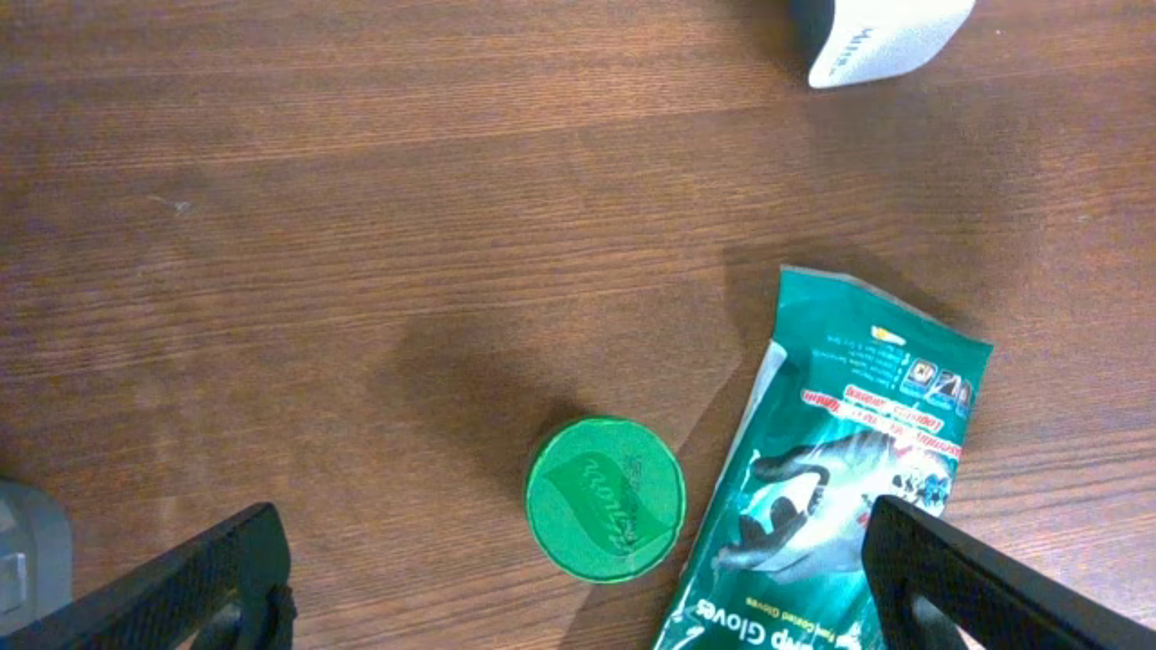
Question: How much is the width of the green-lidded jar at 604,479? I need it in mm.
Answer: 66 mm.

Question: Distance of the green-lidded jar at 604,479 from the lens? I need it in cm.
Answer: 24 cm.

